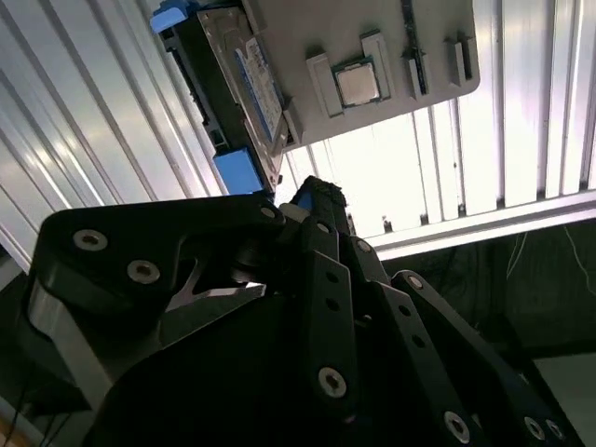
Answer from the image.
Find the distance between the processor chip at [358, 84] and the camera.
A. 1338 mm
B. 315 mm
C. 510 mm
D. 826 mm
B.
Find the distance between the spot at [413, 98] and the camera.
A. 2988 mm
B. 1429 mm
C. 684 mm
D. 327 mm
D.
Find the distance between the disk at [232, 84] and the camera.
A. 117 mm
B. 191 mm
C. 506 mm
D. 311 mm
B.
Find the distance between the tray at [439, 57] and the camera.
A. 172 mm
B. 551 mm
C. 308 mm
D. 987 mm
C.
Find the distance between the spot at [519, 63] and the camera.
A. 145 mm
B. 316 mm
B.
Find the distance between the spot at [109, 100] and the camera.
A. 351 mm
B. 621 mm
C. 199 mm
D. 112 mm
A.
